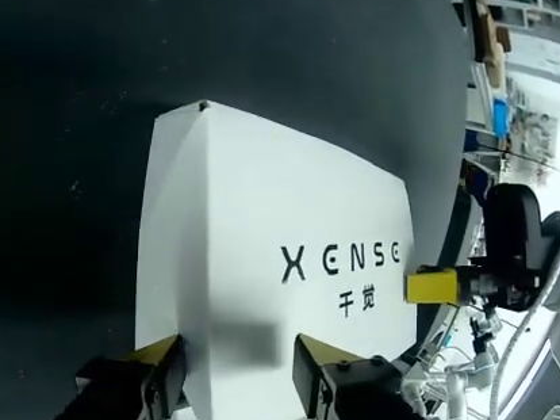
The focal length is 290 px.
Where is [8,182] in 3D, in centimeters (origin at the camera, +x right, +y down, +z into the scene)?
(-10.9, -1.5, 7.7)

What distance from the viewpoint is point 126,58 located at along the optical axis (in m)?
0.10

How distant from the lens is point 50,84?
8.1 centimetres

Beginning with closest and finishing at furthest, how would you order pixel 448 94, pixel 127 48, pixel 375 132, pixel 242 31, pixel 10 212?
pixel 10 212 < pixel 127 48 < pixel 242 31 < pixel 375 132 < pixel 448 94

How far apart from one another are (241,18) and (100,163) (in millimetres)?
111

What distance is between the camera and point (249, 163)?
12.1cm

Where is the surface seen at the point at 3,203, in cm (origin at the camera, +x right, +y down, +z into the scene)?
(-11.2, -0.7, 7.6)

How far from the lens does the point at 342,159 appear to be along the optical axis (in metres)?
0.18

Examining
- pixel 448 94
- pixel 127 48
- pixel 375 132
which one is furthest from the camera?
pixel 448 94

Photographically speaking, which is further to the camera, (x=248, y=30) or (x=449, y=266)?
(x=449, y=266)

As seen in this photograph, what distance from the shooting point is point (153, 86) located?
0.12m

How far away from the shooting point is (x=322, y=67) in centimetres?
19.1

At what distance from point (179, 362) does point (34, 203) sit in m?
0.09

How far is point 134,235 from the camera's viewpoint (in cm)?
12.5

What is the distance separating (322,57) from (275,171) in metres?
0.12

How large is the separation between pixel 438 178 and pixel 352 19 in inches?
13.99

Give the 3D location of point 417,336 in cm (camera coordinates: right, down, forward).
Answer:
(61.9, 52.4, 105.5)

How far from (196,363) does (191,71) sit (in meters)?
0.14

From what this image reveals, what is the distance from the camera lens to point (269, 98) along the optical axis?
16.4 centimetres

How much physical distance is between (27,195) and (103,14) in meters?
0.09

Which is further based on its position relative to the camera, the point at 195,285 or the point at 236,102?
the point at 236,102

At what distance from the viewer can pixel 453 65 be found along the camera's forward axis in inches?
17.96

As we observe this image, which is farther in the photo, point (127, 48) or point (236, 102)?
point (236, 102)
